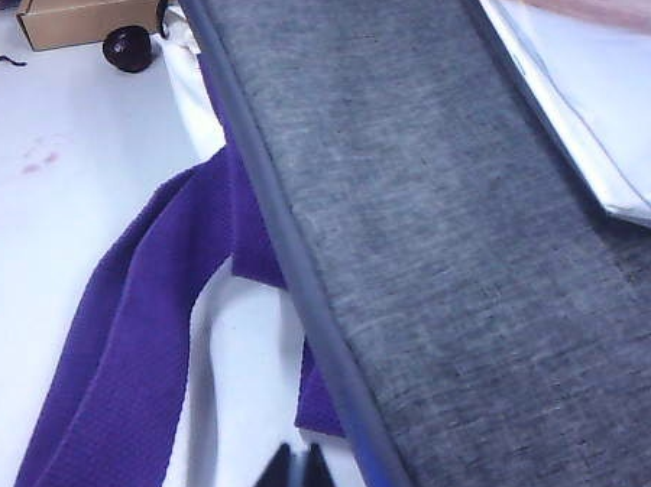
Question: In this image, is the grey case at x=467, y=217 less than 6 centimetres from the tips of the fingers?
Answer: No.

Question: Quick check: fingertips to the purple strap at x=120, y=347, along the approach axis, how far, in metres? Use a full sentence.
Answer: Counting only the direction the gripper points, the purple strap at x=120, y=347 is ahead of the jaw tips by 0.084 metres.

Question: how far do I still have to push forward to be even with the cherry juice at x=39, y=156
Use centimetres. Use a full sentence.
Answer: The approach-axis offset between the TCP and the cherry juice at x=39, y=156 is 25.4 centimetres.

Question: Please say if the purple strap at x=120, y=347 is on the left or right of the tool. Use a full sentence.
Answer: To reach the purple strap at x=120, y=347, the hand has to go left.

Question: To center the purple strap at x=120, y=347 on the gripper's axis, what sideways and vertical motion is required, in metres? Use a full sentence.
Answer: The in-plane displacement from the gripper axis to the purple strap at x=120, y=347 amounts to 0.065 metres left and 0.061 metres down.

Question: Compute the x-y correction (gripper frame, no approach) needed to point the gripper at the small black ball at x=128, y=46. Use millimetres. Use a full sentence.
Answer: To line the gripper up with the small black ball at x=128, y=46 in its own frame, it should move 143 millimetres left and 52 millimetres down.

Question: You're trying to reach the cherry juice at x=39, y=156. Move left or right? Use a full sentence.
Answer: To center on the cherry juice at x=39, y=156, the arm must translate left.

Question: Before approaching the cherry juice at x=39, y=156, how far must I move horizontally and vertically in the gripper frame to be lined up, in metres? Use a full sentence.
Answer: The in-plane displacement from the gripper axis to the cherry juice at x=39, y=156 amounts to 0.171 metres left and 0.086 metres down.

